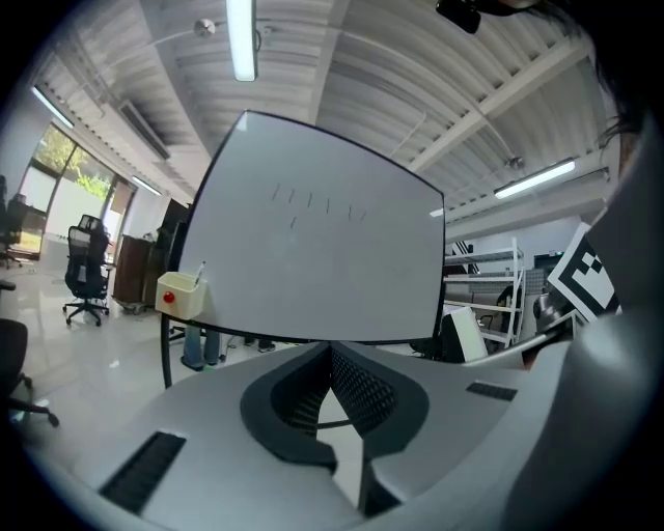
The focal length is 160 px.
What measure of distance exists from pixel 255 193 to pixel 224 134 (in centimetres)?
254.5

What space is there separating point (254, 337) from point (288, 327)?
0.395 ft

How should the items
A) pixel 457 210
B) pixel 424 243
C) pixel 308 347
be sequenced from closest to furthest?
pixel 308 347 < pixel 424 243 < pixel 457 210

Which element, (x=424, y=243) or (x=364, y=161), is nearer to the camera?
(x=364, y=161)

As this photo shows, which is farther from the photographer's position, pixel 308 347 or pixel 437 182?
pixel 437 182

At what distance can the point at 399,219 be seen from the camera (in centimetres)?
69.6

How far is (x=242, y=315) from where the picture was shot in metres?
0.456

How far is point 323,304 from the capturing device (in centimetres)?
54.8

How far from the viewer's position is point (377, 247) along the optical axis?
2.098 ft

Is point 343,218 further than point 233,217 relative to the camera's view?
Yes

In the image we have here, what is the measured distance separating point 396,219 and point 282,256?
0.536 meters

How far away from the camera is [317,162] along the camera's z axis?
573 millimetres

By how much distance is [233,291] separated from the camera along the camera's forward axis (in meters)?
0.452

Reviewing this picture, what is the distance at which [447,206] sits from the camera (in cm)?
298.5

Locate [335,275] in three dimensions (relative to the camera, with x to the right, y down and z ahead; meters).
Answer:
(0.015, 0.038, 0.570)

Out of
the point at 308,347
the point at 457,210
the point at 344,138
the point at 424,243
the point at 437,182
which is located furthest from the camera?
the point at 457,210

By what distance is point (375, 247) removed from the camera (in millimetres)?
636

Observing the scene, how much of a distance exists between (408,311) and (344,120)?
2.161 m

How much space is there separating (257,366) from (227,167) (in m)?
0.658

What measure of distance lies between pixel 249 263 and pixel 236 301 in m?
0.129

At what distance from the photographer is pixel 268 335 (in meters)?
0.477

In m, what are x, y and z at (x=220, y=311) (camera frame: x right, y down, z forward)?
(-0.358, 0.151, 0.433)

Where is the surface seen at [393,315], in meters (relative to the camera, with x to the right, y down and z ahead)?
(0.277, 0.227, 0.652)
